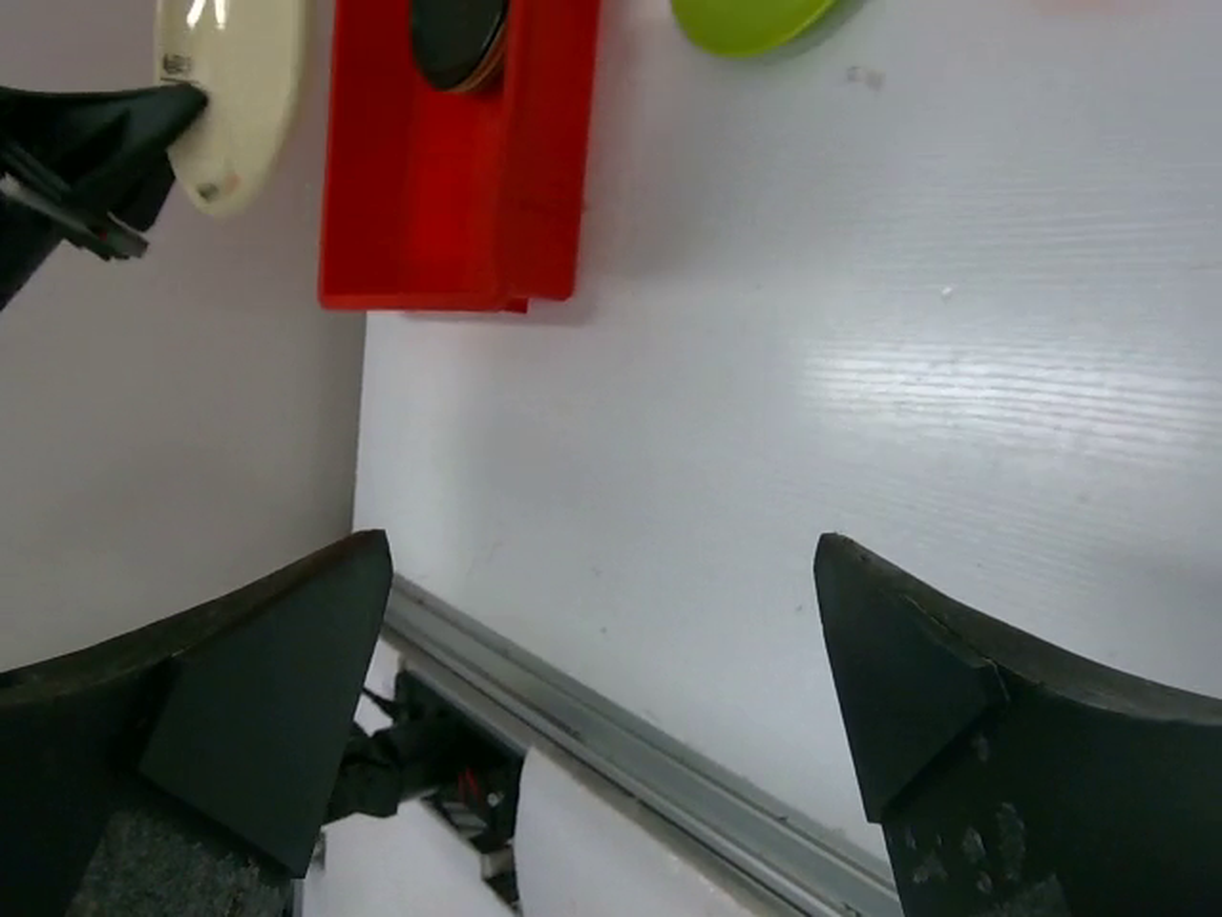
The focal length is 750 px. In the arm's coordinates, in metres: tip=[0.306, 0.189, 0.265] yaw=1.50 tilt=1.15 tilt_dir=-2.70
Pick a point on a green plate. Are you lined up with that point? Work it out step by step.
Green plate: pixel (760, 29)
Going straight down, the gripper lands at: (1045, 517)
Gap right in the picture ≈ -0.129 m
Gap up in the picture ≈ 0.263 m
Picture right, in the arm's axes = (cos(yaw), sin(yaw)) = (cos(1.50), sin(1.50)) = (0.071, 0.997)
Picture up, in the arm's axes = (-sin(yaw), cos(yaw)) = (-0.997, 0.071)
Move = gap right × picture right + gap up × picture up = -0.129 × (0.071, 0.997) + 0.263 × (-0.997, 0.071) = (-0.271, -0.110) m
Target = tip + move = (0.306, 0.189) + (-0.271, -0.110) = (0.035, 0.079) m
Length of the move = √((-0.271)² + (-0.110)²) = 0.292 m
Lined up (within 0.02 m)? 0.292 ≥ 0.02, so no
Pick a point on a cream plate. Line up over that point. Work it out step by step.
Cream plate: pixel (239, 48)
Going straight down, the gripper lands at: (1045, 517)
Gap right in the picture ≈ -0.265 m
Gap up in the picture ≈ 0.222 m
Picture right, in the arm's axes = (cos(yaw), sin(yaw)) = (cos(1.50), sin(1.50)) = (0.071, 0.997)
Picture up, in the arm's axes = (-sin(yaw), cos(yaw)) = (-0.997, 0.071)
Move = gap right × picture right + gap up × picture up = -0.265 × (0.071, 0.997) + 0.222 × (-0.997, 0.071) = (-0.240, -0.248) m
Target = tip + move = (0.306, 0.189) + (-0.240, -0.248) = (0.066, -0.059) m
Length of the move = √((-0.240)² + (-0.248)²) = 0.345 m
Lined up to begin with (within 0.02 m)? 0.345 ≥ 0.02, so no
